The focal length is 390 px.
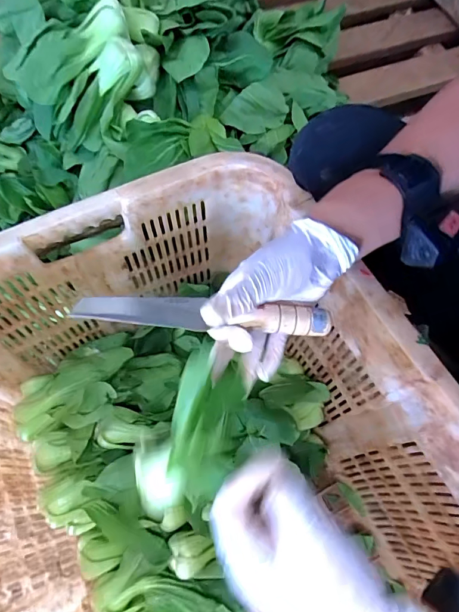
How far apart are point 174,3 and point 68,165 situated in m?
0.277

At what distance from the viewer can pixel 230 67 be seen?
0.586m

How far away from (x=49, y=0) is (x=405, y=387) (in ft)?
2.205

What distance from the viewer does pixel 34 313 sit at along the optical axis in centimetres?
49.0

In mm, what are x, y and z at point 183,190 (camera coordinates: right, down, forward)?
(-52, -128, 437)

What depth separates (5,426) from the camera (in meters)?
0.503

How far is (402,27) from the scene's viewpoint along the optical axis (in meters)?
0.945

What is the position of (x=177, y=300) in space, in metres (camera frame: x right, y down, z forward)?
(-0.041, -0.004, 0.310)

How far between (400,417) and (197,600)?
1.182 feet

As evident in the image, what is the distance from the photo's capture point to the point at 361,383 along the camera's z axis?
46.6 cm

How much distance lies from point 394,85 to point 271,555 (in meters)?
0.941

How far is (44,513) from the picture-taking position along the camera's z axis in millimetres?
500

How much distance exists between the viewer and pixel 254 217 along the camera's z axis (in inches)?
19.67

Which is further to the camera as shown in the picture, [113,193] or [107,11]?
[107,11]

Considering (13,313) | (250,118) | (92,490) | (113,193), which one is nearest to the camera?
(113,193)

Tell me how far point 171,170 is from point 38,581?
1.615ft

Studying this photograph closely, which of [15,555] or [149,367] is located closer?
[15,555]

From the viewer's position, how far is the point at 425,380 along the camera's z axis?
1.150ft

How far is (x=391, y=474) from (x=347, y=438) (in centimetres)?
8.5

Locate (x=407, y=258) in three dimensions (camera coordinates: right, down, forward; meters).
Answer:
(0.139, -0.037, 0.315)

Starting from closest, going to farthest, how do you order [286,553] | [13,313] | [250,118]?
[286,553] < [13,313] < [250,118]

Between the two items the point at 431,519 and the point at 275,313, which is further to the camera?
the point at 431,519

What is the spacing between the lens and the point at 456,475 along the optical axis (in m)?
0.365
